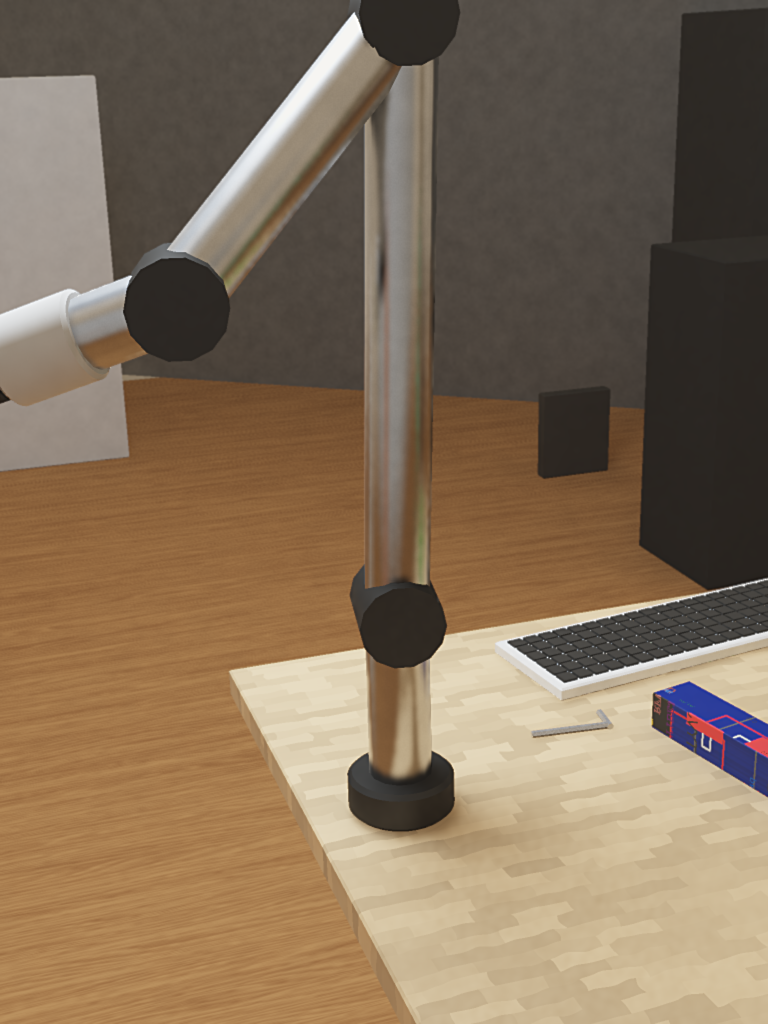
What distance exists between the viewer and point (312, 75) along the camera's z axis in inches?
36.51

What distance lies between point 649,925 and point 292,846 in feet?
4.505

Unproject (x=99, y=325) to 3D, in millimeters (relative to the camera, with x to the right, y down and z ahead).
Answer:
(-193, -127, 912)

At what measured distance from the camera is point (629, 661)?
1.384 meters

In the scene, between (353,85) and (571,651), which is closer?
(353,85)

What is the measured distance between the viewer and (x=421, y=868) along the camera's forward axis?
1.072 m

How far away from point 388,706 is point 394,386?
270mm

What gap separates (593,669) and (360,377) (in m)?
4.071

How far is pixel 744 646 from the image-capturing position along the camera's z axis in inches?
56.31

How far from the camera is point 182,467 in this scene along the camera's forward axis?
4434mm

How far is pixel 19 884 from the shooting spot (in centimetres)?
220.9

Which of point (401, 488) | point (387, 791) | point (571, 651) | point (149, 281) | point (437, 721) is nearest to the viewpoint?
point (149, 281)

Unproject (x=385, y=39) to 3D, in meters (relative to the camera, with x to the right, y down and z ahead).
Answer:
(0.001, -0.326, 0.924)

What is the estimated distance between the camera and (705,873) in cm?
105.6

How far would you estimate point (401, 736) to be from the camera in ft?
3.648

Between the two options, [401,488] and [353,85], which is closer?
[353,85]

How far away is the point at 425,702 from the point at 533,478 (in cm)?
315.3
